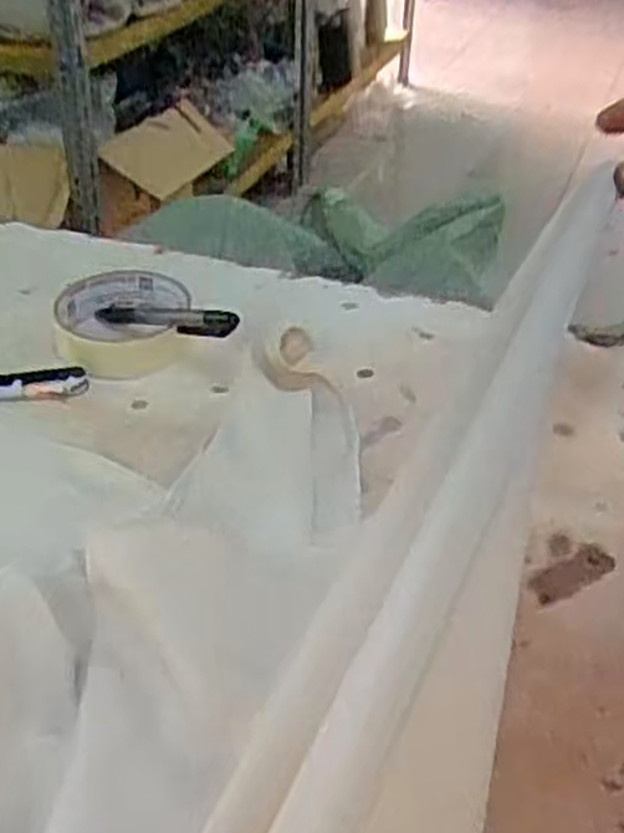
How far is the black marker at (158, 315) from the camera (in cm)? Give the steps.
Edge pixels: (94, 313), (240, 320)
Actual size across the line of sight ~ 8.4 cm
Size in the image = sqrt((240 - 94)**2 + (320 - 313)**2) = 146 px
Focal length ~ 950 px
Distance from the camera = focal length * actual size / size in the image = 950 * 8.4 / 146 = 54.7 cm
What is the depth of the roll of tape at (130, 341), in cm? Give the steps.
Edge pixels: (52, 308), (192, 307)
Actual size across the line of sight ~ 8.5 cm
Size in the image = sqrt((192 - 52)**2 + (308 - 307)**2) = 140 px
Distance from the camera = focal length * actual size / size in the image = 950 * 8.5 / 140 = 57.7 cm
